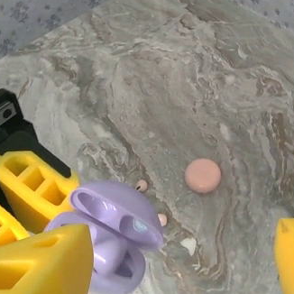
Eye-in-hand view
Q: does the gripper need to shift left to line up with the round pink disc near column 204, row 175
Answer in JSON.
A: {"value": false}
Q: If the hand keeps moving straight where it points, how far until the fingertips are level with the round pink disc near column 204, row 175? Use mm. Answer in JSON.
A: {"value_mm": 323}
